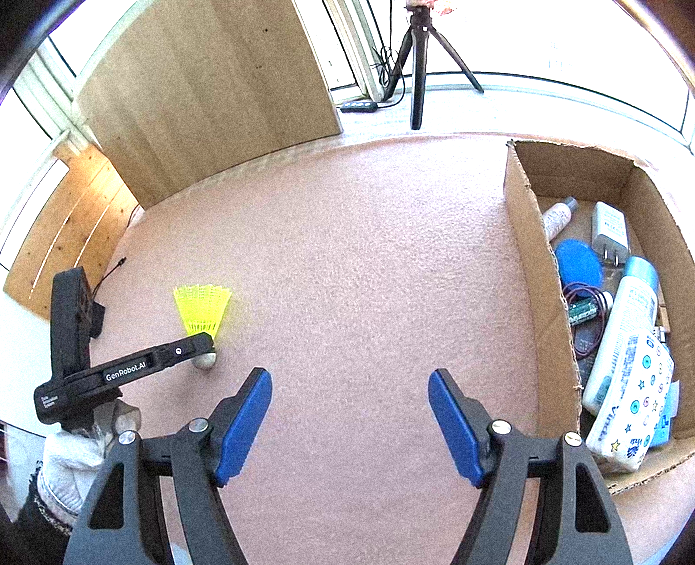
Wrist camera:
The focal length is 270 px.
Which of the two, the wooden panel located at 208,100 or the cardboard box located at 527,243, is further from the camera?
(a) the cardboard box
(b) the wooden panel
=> (b) the wooden panel
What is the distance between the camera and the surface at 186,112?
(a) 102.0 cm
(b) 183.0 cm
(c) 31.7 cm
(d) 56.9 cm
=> (c) 31.7 cm
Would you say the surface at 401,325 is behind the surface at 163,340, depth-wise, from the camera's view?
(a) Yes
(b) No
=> (b) No
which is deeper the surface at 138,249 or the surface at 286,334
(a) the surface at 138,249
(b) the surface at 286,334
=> (a) the surface at 138,249
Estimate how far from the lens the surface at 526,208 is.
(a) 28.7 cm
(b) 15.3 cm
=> (b) 15.3 cm
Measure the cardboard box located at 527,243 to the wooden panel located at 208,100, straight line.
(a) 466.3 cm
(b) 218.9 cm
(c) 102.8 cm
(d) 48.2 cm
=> (d) 48.2 cm
